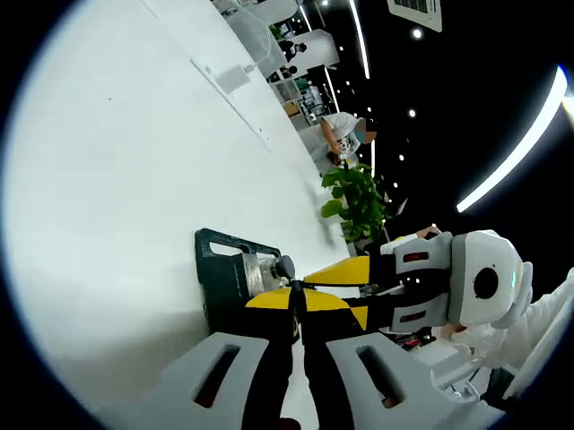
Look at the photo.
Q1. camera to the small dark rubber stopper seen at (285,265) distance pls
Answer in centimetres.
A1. About 13.5 cm from the camera.

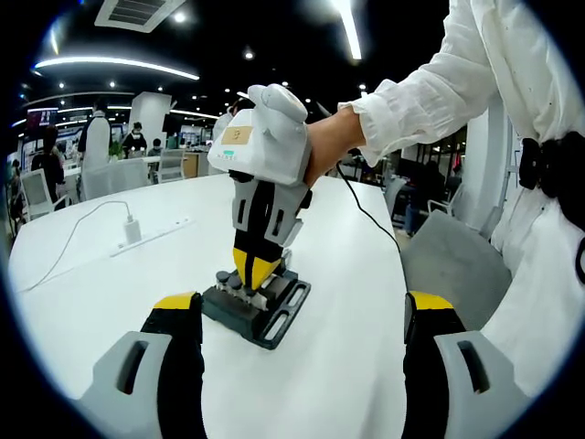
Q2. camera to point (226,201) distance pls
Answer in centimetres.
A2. About 74.0 cm from the camera.

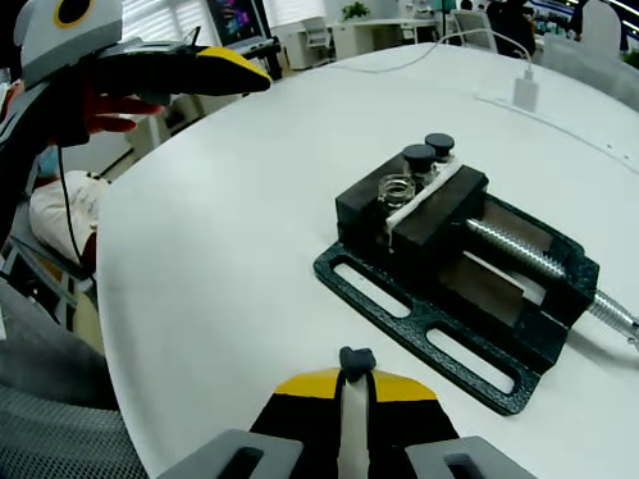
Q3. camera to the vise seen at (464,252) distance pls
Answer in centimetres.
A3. About 13.6 cm from the camera.

